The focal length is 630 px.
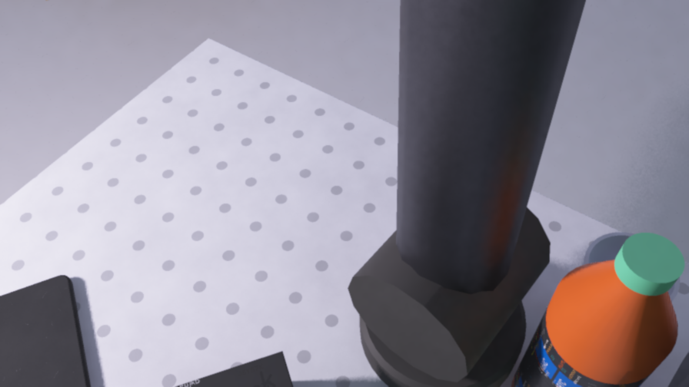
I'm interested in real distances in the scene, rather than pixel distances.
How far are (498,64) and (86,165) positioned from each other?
511 mm

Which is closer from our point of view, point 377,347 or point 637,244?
point 637,244

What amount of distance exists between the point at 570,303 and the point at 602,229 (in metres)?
0.24

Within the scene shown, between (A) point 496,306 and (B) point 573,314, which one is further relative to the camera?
(A) point 496,306

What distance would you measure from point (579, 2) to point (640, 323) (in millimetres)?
182

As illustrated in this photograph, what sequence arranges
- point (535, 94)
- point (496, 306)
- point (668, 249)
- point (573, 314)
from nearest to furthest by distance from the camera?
point (535, 94), point (668, 249), point (573, 314), point (496, 306)

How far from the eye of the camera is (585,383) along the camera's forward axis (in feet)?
1.22

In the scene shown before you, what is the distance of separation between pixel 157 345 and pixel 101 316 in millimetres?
60

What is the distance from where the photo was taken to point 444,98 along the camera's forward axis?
271 millimetres

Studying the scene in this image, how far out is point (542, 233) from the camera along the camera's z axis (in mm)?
431

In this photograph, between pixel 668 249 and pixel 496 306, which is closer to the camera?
pixel 668 249

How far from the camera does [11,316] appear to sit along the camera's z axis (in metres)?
0.53

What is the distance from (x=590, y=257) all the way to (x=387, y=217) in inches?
7.33

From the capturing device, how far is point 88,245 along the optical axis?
58.3cm

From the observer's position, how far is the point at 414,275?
0.39 m

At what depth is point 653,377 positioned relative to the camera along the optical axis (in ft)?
1.61

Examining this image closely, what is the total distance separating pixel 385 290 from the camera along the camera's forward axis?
402mm

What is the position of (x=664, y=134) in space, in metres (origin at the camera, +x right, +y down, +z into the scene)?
(0.797, -0.146, 1.562)

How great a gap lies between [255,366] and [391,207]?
0.712 ft

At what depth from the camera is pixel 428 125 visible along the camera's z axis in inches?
11.39

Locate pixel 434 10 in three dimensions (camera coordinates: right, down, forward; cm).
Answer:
(3.5, -7.1, 24.2)

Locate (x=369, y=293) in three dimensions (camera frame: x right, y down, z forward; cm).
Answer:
(1.7, 6.8, 42.3)

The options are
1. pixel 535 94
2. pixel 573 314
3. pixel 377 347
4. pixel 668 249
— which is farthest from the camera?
pixel 377 347
